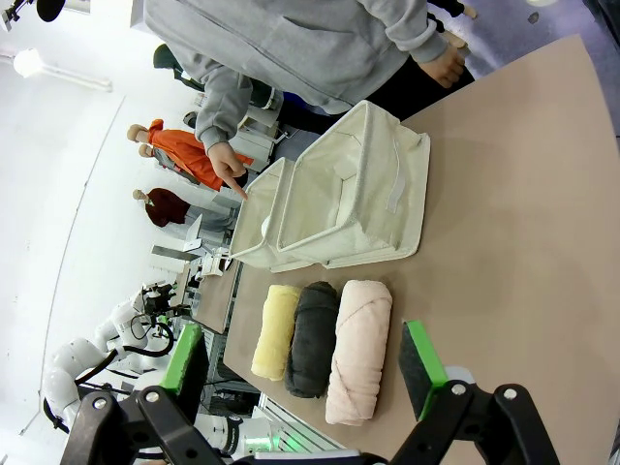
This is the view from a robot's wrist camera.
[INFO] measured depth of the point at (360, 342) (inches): 18.6
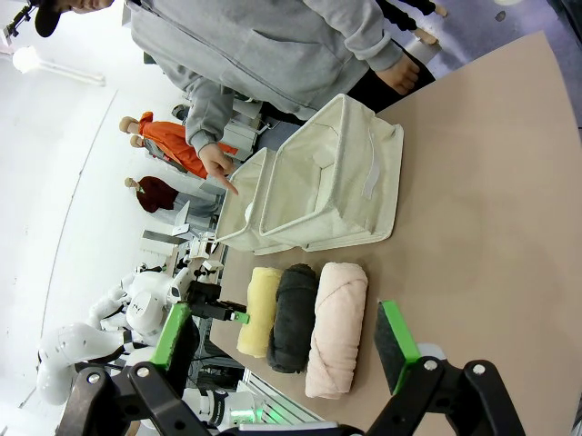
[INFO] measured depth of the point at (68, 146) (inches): 158.4
